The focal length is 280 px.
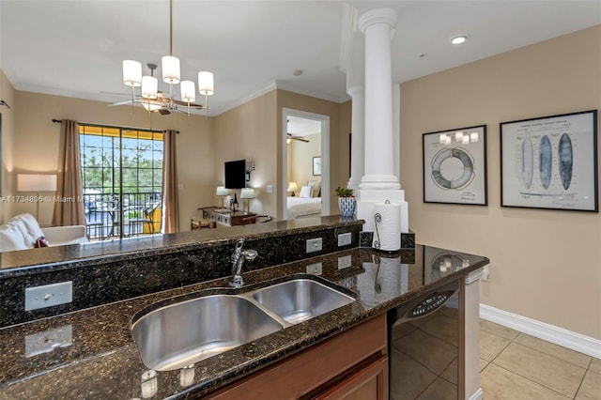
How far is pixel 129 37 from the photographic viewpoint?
116 inches

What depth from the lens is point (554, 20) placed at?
88.5 inches

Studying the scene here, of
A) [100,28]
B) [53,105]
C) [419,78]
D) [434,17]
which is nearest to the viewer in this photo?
[434,17]

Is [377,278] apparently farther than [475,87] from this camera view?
No

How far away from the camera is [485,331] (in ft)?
8.74

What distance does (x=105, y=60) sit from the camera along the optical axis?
11.6ft

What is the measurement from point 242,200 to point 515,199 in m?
4.20

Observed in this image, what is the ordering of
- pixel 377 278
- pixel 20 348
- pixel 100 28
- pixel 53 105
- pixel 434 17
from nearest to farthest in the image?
pixel 20 348 < pixel 377 278 < pixel 434 17 < pixel 100 28 < pixel 53 105

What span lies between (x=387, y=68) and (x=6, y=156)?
524cm

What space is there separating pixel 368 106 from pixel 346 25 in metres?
1.03

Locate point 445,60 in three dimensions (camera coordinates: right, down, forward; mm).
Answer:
(1554, -1493, 2965)

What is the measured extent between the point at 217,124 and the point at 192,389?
20.5ft

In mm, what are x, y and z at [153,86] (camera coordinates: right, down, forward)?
(-1466, -1129, 2762)

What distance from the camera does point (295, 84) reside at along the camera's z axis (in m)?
4.29

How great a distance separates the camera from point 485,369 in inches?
82.6

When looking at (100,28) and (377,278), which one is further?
(100,28)

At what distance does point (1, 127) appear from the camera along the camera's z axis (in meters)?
3.63

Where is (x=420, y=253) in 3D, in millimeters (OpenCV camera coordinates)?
(745, 336, 1724)

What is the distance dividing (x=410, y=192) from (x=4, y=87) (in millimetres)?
5728

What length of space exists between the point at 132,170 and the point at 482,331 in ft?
20.6

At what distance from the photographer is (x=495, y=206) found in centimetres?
286

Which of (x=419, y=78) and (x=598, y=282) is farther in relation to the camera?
(x=419, y=78)

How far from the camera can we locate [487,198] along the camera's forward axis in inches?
114
